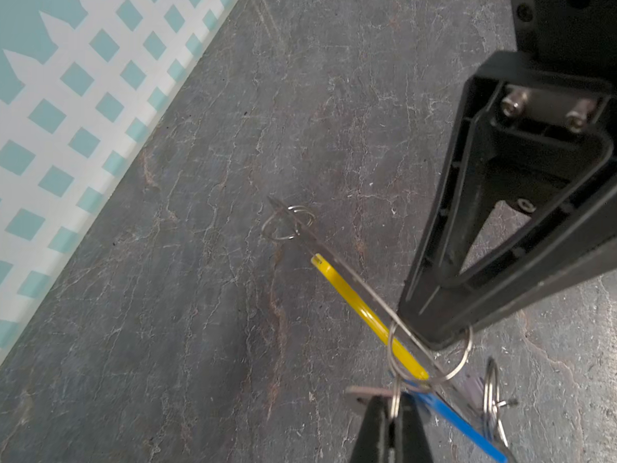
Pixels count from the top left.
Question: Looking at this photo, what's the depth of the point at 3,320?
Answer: The point at 3,320 sits about 21.3 inches away.

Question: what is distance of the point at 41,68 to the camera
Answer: Around 20.0 inches.

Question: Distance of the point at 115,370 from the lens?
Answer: 17.7 inches from the camera.

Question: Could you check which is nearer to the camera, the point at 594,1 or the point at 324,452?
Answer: the point at 594,1

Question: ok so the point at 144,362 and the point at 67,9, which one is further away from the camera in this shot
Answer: The point at 67,9 is the farther one.

